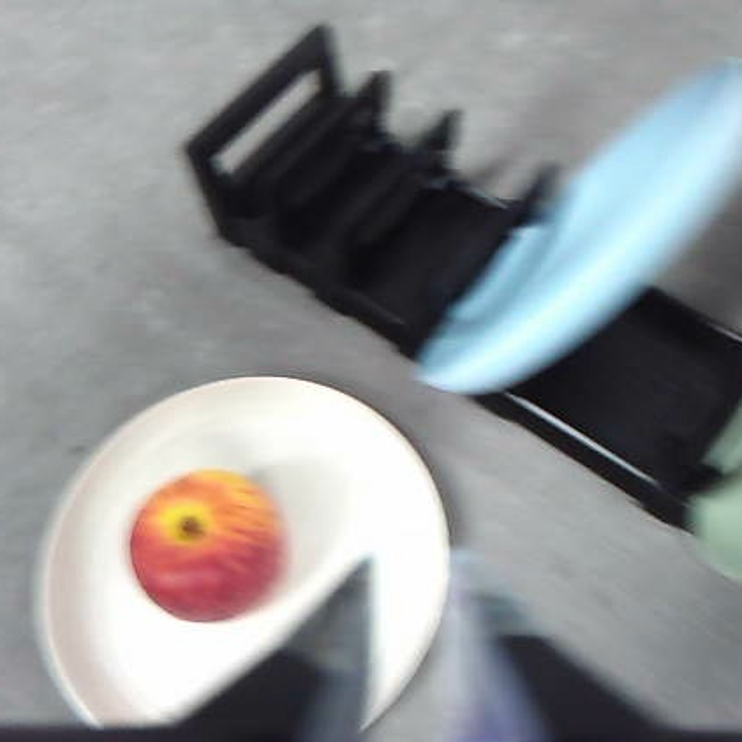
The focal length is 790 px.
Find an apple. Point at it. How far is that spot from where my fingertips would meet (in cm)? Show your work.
Where the fingertips would meet: pixel (413, 574), depth ~ 13.4 cm
Apple: pixel (207, 538), depth ~ 35.7 cm
Forward = object depth - fingertip depth = 35.7 - 13.4 = 22.3 cm
Right of the fingertips ~ -9.3 cm
Down from the fingertips ~ 2.7 cm
Total distance = sqrt(forward**2 + right**2 + down**2) = sqrt(22.3**2 + (-9.3)**2 + 2.7**2) = 24.3 cm
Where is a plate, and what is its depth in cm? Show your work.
Location: (351, 485)
Edge pixels: (41, 552), (448, 549)
Span in pixels = sqrt((448 - 41)**2 + (552 - 549)**2) = 407 px
True span ~ 20.3 cm
Distance from the camera = focal length * true span / span in pixels = 790 * 20.3 / 407 = 39.4 cm
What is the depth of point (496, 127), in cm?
52.8
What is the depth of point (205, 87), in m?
0.549
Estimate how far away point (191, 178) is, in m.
0.518
